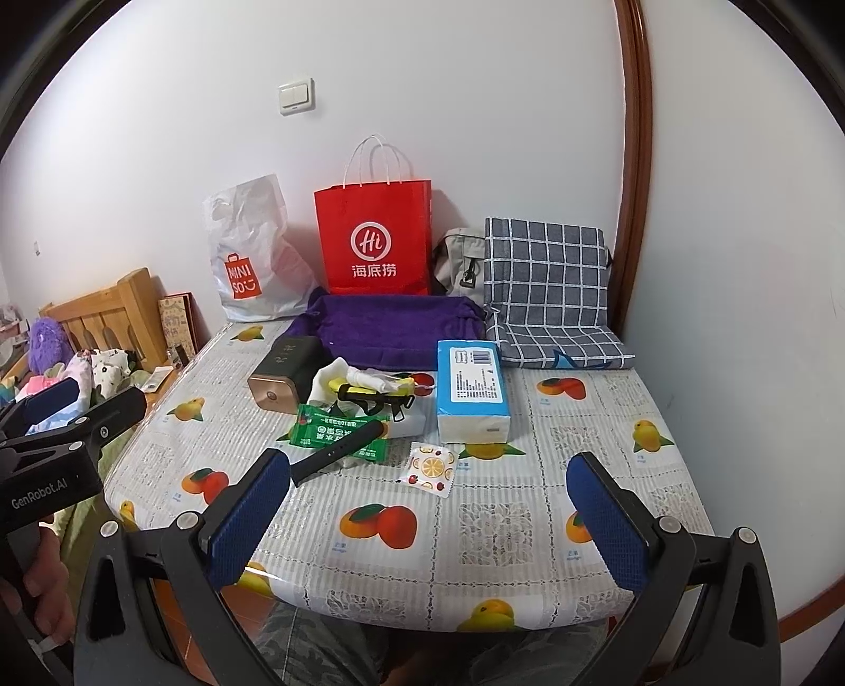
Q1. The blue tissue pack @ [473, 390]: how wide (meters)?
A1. 0.091 m

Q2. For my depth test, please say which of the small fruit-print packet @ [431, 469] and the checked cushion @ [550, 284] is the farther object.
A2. the checked cushion

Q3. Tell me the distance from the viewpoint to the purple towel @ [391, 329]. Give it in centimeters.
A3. 64.0 cm

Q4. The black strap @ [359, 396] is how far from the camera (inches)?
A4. 15.2 in

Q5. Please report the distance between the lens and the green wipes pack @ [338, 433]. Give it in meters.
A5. 0.377 m

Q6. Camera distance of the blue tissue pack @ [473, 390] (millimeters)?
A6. 409 mm

